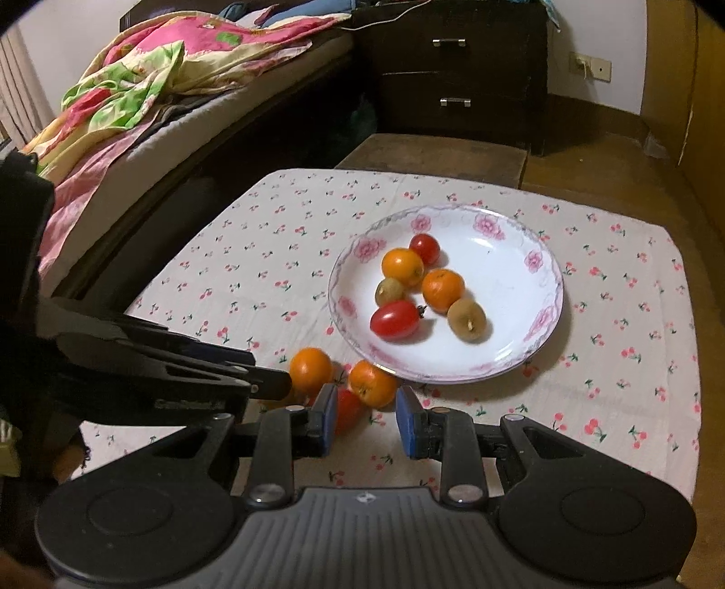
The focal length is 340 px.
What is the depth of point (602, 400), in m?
0.193
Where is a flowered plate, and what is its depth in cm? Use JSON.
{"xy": [509, 271], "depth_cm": 27.1}
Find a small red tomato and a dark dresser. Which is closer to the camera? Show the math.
Small red tomato: at (424, 244), depth ≈ 28.3 cm
Dark dresser: at (456, 68), depth ≈ 75.4 cm
Depths: 28.3 < 75.4
Closer: small red tomato
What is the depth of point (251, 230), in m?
0.404
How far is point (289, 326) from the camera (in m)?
0.295
